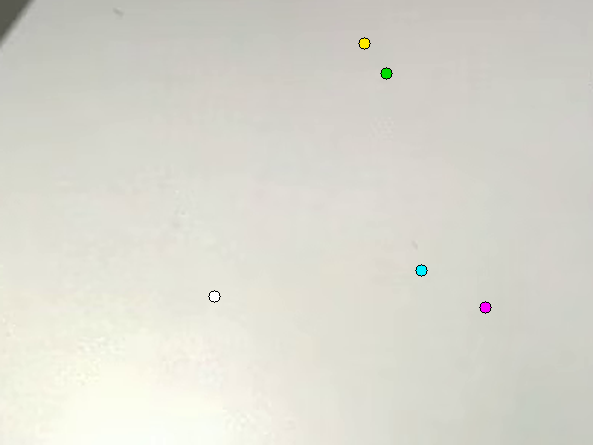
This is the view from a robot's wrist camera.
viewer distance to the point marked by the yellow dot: 44.4 centimeters
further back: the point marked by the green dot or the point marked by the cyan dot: The point marked by the green dot
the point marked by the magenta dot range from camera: 33.8 centimeters
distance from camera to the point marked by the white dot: 35.3 centimeters
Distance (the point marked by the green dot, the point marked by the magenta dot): 12.8 centimeters
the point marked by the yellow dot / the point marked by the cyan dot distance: 13.4 centimeters
